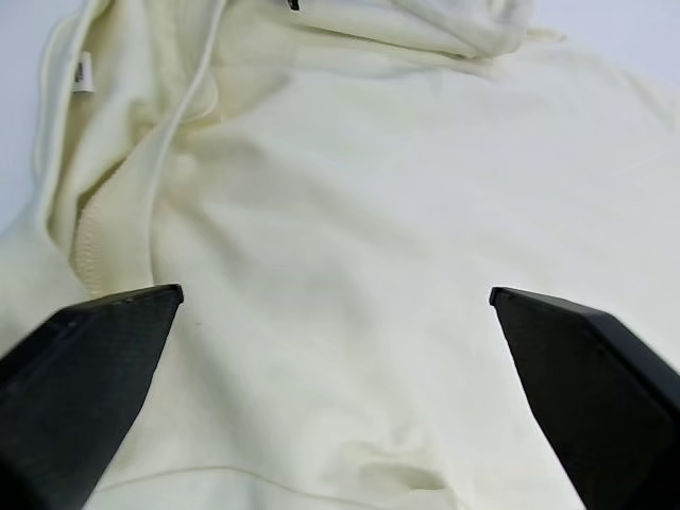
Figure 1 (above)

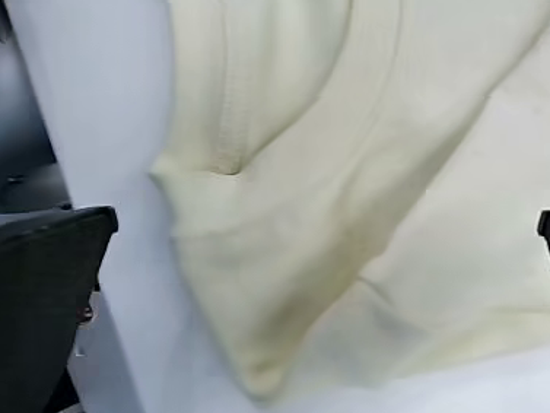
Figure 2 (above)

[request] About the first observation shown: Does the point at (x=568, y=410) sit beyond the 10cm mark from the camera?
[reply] no
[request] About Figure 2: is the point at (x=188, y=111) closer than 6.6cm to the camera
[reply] no
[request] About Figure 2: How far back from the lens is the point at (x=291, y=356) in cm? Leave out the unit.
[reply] 14.6
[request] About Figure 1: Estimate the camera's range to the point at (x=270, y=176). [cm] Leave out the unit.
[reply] 14.2
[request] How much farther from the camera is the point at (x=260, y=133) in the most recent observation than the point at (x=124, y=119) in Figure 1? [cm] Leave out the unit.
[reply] 3.6
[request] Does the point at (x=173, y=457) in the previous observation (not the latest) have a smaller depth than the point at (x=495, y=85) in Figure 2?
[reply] yes
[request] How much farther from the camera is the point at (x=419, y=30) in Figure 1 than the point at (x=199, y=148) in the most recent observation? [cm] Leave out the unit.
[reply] 3.2
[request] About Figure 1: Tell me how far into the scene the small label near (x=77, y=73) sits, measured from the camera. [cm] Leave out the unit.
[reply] 11.9
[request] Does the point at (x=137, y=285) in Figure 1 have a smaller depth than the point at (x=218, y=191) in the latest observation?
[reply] yes
